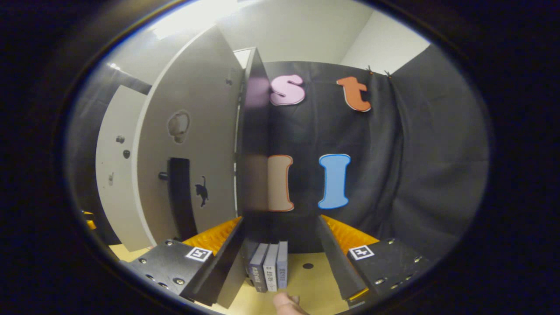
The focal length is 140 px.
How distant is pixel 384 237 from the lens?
0.59 m

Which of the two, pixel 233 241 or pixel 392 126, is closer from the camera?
pixel 233 241

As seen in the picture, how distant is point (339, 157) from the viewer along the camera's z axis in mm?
648

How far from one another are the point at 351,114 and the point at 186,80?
2.395 ft

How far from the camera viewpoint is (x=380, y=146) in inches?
24.05

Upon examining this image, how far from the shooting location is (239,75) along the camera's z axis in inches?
12.91

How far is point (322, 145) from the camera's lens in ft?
2.15

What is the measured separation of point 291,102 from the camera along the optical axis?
0.67 meters

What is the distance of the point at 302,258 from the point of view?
64.9 cm

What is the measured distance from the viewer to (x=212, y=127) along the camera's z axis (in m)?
0.24

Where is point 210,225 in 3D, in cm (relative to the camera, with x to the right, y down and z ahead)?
(-13.4, 13.9, 21.7)

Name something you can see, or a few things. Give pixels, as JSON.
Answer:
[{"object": "dark vertical handle", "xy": [181, 197]}]

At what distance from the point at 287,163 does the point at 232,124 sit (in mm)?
393

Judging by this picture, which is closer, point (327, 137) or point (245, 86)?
point (245, 86)

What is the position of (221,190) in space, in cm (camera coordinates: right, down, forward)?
(-12.8, 7.2, 27.3)

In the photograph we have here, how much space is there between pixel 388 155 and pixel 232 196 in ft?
2.50

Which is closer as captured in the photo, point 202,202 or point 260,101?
point 202,202

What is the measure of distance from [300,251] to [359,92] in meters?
1.15
